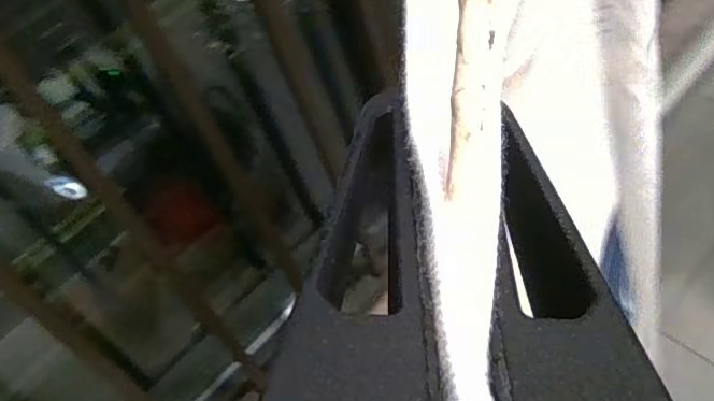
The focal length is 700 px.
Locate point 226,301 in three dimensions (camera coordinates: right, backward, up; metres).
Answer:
(-0.176, -0.965, -0.134)

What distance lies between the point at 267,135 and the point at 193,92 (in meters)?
0.146

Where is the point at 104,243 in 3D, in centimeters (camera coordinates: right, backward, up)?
(-27.9, -78.7, -4.6)

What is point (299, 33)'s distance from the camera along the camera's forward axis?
0.864m

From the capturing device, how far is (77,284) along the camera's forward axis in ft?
2.580

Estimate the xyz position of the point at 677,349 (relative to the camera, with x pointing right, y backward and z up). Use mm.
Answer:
(568, -1253, -263)

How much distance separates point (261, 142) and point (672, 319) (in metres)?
0.847

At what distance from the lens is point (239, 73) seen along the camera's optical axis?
821mm

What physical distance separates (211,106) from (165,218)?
14.3 centimetres

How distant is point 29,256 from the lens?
732 mm

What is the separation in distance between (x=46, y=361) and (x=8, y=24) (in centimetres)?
38.6

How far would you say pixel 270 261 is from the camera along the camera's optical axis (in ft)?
3.256

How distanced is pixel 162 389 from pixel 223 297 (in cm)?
14.1

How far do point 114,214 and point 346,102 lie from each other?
1.173ft

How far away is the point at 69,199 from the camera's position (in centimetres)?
73.3

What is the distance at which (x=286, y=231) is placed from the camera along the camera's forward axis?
3.258ft

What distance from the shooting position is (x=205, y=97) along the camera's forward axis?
0.800 m

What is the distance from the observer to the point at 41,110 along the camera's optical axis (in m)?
0.664
